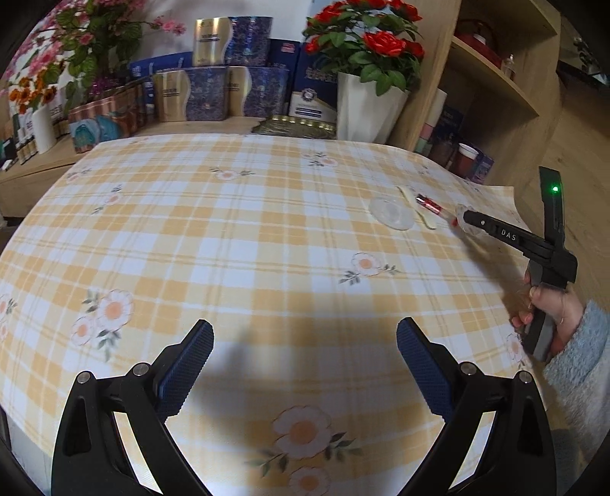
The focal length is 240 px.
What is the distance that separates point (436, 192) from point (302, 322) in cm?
38.9

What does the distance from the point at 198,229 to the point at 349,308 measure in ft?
0.539

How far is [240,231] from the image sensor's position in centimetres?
22.9

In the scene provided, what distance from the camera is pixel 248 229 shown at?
23.4 cm

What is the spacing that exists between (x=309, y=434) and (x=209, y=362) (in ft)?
0.268

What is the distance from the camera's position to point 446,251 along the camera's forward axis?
272 millimetres

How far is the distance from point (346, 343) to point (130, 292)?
0.183m

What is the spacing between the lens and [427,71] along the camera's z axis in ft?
1.150

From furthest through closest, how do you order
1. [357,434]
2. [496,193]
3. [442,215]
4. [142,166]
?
1. [496,193]
2. [442,215]
3. [142,166]
4. [357,434]

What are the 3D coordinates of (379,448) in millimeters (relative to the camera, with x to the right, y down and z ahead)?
(52, 133, 112)

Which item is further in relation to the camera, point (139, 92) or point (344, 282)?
point (139, 92)

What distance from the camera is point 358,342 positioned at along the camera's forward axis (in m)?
0.170

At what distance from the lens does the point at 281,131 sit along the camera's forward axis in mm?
526

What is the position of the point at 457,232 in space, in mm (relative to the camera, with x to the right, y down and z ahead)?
(243, -33, 312)

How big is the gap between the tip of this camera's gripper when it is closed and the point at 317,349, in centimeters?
4.8

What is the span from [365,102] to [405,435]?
552mm

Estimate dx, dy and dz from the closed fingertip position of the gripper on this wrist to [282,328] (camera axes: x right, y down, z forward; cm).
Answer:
(-1.5, 2.1, 3.8)

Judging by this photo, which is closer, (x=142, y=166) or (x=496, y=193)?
(x=142, y=166)

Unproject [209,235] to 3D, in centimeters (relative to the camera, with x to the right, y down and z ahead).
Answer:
(-9.3, -1.8, 21.8)

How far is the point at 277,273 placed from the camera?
0.202 meters

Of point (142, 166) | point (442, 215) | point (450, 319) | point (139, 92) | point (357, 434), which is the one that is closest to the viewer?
point (357, 434)

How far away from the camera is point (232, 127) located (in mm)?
524

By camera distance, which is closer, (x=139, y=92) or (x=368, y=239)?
(x=368, y=239)

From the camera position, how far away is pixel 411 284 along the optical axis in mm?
222

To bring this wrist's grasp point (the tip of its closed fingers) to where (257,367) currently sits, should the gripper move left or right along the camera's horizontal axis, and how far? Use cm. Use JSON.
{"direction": "left", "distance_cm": 3.1}

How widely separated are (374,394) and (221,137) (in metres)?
0.458

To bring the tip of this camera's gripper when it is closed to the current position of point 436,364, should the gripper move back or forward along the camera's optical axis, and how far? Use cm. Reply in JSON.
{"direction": "back", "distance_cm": 6.3}
